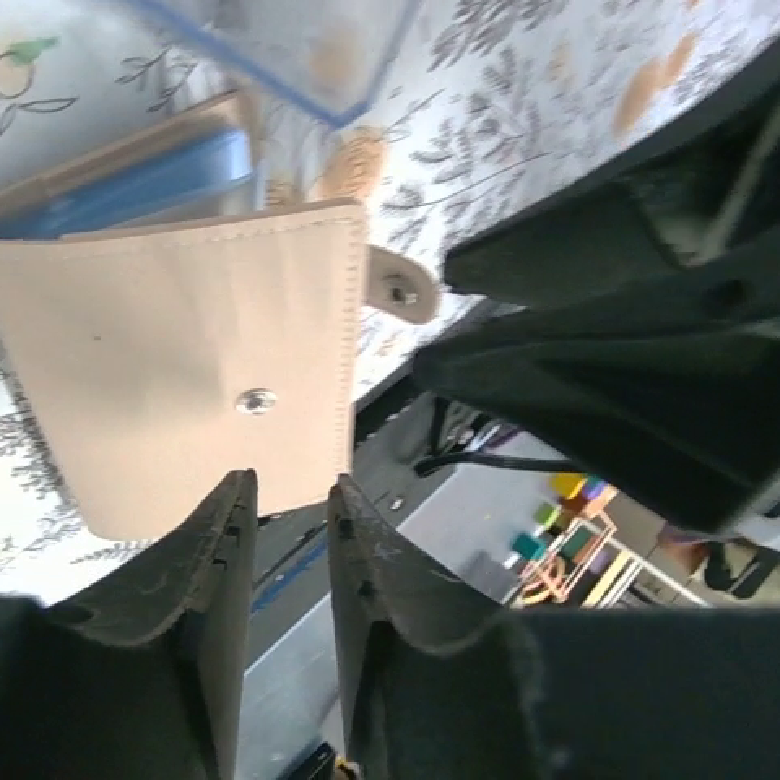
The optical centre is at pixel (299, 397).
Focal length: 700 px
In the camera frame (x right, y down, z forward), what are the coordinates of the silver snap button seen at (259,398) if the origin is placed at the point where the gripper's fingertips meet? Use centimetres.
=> (-0.7, -1.8, 1.8)
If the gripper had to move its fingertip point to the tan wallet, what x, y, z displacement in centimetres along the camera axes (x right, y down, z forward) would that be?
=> (-2.3, -3.4, -0.2)
